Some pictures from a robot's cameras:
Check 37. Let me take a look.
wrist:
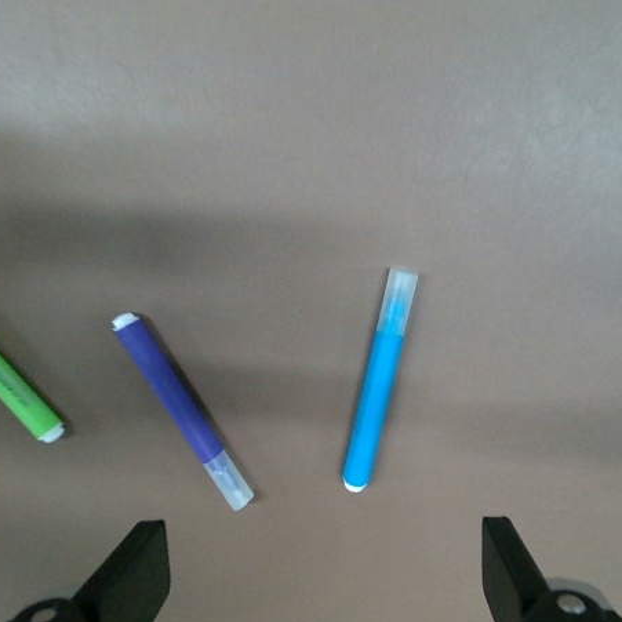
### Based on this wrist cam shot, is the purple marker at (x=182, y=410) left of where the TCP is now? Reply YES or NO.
YES

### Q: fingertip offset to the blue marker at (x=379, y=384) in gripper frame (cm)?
right by 2.3 centimetres, up by 1.6 centimetres, forward by 13.3 centimetres

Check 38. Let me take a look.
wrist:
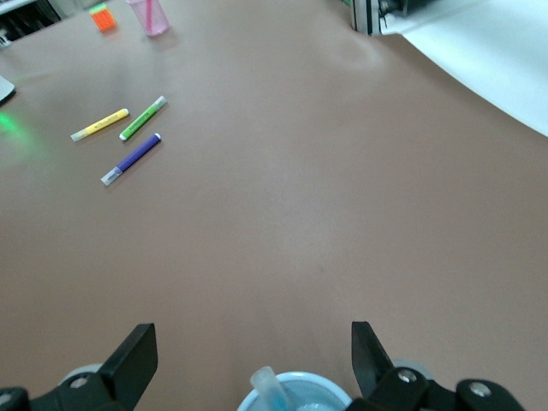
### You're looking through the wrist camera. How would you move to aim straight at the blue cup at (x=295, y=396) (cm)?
right by 2.6 centimetres, down by 8.9 centimetres

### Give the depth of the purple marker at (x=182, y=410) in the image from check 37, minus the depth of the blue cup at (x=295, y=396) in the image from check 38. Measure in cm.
6.2 centimetres

